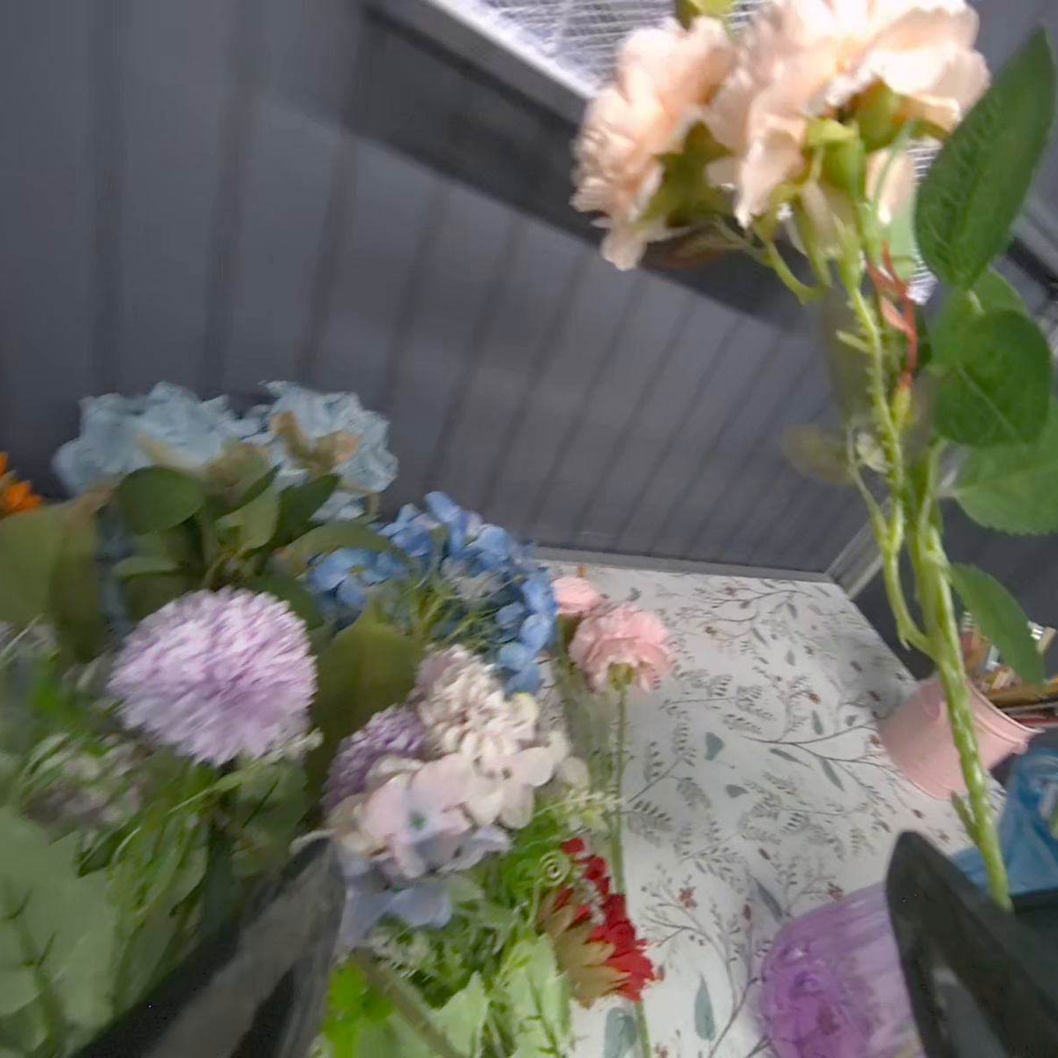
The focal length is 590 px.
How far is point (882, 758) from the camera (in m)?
0.607
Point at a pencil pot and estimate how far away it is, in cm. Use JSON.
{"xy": [920, 751], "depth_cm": 59.0}
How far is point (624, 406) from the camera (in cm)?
56.7
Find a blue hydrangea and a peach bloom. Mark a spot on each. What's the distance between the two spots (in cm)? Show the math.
Blue hydrangea: at (467, 589), depth ~ 42.2 cm
Peach bloom: at (674, 63), depth ~ 19.9 cm
Difference across the image ~ 22.3 cm
Depth difference = 42.2 - 19.9 = 22.3 cm
Straight-line distance = sqrt(difference across the image**2 + depth difference**2) = sqrt(22.3**2 + 22.3**2) = 31.5 cm
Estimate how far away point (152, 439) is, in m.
0.314
